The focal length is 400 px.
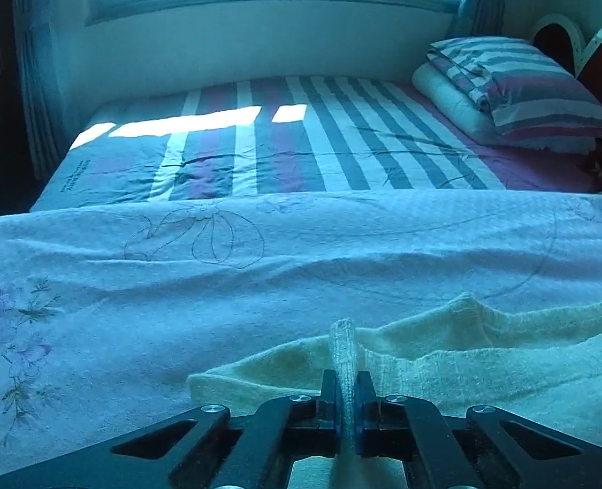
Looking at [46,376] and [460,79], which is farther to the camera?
[460,79]

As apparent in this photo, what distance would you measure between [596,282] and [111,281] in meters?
0.339

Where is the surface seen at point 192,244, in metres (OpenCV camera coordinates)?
(-0.072, -0.001, 0.260)

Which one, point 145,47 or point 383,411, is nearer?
point 383,411

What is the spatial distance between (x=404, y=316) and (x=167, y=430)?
0.157 meters

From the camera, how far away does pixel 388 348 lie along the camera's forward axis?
0.629 ft

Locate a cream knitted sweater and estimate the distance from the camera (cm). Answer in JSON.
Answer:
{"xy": [560, 386], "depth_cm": 15.7}

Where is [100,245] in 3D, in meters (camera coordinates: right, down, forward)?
(-0.142, -0.002, 0.259)

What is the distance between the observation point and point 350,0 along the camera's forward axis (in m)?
1.479

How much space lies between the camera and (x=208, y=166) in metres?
0.985

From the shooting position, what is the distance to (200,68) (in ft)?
5.125

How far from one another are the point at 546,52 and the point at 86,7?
2027 millimetres

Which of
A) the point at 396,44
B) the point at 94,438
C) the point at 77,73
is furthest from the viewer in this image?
the point at 396,44

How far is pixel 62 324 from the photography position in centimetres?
20.3

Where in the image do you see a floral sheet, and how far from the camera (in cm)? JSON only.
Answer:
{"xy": [185, 279], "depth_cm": 23.3}

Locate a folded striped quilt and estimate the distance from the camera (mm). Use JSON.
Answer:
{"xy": [512, 85], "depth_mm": 1056}

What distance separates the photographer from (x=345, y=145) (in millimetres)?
1087

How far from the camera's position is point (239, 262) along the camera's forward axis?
9.64 inches

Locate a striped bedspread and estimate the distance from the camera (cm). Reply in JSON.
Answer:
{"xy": [324, 139], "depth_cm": 111.9}

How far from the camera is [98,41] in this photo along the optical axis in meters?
1.377

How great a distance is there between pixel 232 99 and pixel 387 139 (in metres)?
0.645
